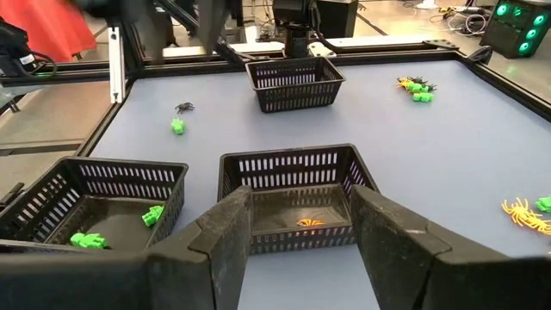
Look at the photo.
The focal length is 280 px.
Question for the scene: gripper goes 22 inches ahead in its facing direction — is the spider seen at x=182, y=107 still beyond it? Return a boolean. False
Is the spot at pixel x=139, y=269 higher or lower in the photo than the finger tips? In the photo, the spot at pixel x=139, y=269 appears lower than the finger tips.
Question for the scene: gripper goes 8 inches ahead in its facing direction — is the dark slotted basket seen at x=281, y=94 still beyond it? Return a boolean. True
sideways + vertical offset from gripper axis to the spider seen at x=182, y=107 It's 0.176 meters to the left and 0.040 meters down.
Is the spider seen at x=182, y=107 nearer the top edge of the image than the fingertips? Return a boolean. True.
